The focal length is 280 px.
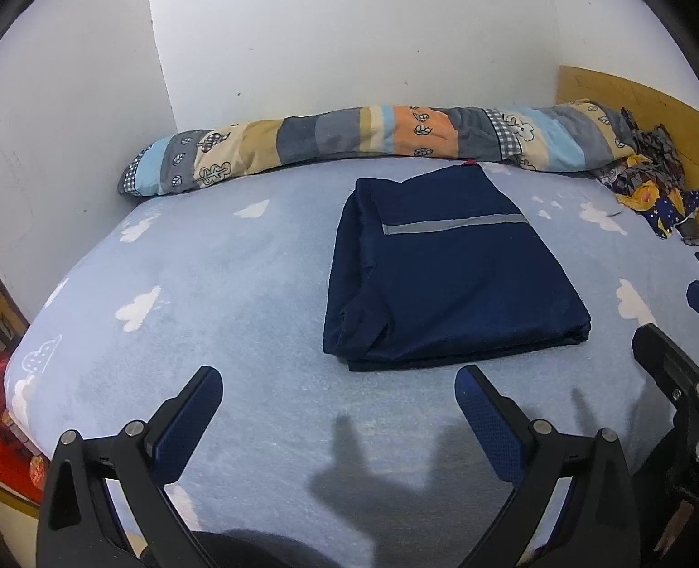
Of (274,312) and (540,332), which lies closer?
(540,332)

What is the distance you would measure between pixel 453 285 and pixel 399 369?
0.10 m

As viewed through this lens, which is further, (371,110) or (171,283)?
(371,110)

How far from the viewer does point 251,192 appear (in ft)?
1.99

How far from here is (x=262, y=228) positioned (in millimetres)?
453

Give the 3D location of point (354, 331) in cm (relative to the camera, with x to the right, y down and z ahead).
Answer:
(0.4, 3.7, 21.8)

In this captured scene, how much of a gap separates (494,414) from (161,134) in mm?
1418

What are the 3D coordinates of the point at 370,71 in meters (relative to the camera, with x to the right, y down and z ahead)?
(0.100, -0.894, 0.925)

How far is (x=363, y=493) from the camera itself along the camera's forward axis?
0.15 m

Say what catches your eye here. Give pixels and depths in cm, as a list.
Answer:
- bed [216, 281]: 35.3 cm
- folded navy garment [447, 272]: 27.0 cm

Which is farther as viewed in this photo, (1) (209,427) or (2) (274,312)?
(2) (274,312)

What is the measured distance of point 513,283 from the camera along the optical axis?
0.25m

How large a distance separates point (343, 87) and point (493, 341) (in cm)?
117.6

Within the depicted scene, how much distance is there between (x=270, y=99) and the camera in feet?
3.26

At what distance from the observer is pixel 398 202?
37.0 centimetres

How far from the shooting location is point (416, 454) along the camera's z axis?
6.73 inches

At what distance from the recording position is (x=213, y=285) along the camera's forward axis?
34.6 cm

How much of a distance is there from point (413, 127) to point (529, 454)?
0.73 m
